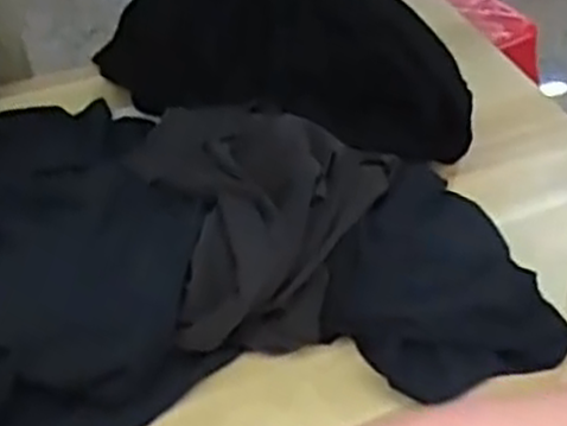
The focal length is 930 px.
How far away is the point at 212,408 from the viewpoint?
2.293ft

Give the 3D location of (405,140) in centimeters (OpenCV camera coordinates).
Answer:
(11.1, -6.6, 84.4)

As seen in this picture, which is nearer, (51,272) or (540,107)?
(51,272)

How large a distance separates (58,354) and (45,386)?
0.023 metres

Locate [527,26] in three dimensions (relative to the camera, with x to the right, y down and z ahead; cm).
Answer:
(40.9, -31.3, 153.2)

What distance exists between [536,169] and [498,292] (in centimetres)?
23.6

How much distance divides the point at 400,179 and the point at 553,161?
0.672 ft

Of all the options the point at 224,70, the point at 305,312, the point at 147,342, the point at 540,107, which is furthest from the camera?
the point at 540,107

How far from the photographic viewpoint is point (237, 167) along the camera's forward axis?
0.787m

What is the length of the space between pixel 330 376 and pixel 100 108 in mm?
388

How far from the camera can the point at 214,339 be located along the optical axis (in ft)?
2.319

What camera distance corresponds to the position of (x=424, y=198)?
0.784 m

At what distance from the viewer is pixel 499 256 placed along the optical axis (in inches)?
29.42

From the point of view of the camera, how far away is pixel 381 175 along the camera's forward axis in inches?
31.31

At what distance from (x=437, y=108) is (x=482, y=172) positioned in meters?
0.116

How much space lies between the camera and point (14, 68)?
107.4cm

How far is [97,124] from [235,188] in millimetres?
214

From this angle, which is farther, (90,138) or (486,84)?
(486,84)

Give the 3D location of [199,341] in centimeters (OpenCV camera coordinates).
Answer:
(-6.2, 9.6, 70.5)

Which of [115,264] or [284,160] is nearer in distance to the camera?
[115,264]

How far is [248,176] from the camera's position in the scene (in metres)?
0.778

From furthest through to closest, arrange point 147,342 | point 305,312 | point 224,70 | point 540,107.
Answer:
point 540,107 > point 224,70 > point 305,312 > point 147,342

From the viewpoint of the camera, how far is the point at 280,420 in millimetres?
704
